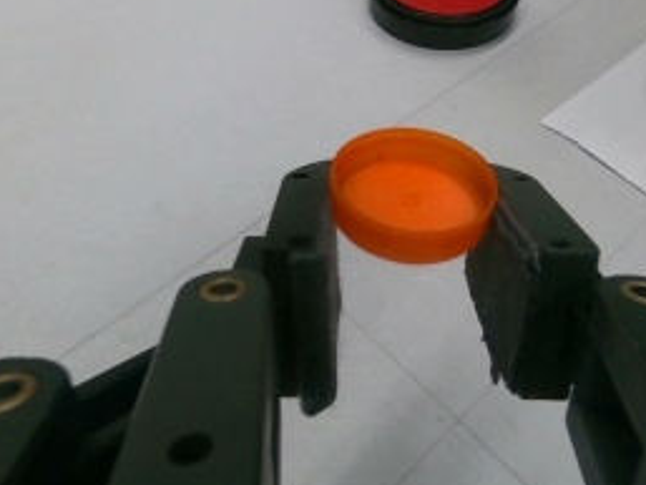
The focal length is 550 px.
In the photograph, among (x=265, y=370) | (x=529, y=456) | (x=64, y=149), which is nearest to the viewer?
(x=265, y=370)

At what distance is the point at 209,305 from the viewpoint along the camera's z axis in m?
0.076

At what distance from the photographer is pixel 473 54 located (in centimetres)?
23.7

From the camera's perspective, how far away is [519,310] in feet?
0.278

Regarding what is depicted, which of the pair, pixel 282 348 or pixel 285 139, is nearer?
pixel 282 348

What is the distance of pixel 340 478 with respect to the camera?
0.458 ft

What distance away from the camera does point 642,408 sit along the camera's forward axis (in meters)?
0.061

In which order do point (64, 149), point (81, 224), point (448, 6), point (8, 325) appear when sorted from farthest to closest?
point (448, 6) > point (64, 149) > point (81, 224) > point (8, 325)

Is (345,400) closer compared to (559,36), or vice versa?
(345,400)

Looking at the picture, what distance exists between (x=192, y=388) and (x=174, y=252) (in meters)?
0.127

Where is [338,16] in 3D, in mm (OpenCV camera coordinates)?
(7, -104, 255)

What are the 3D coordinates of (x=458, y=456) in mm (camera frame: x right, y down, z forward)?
(36, 57, 141)

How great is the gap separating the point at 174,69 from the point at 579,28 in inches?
7.14

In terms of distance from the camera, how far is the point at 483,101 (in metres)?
0.219

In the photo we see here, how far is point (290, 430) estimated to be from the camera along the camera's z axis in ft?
0.484

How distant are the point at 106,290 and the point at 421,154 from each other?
0.115 metres

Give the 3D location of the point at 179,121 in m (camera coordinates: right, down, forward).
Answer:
(-0.055, -0.047, 0.219)

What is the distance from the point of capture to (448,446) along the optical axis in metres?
0.142

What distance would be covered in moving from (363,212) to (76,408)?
0.176 ft

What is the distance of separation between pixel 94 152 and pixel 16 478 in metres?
0.178

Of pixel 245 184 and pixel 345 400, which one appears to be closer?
pixel 345 400

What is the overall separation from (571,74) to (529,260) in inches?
7.03

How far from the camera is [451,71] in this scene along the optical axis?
0.755 feet
